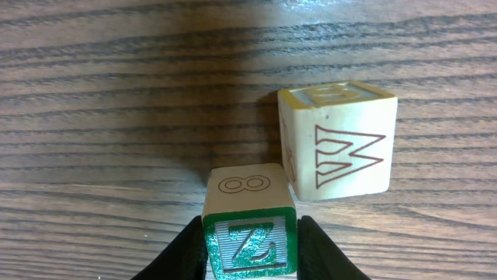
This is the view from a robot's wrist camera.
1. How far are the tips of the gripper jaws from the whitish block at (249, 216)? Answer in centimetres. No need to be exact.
Approximately 2 cm.
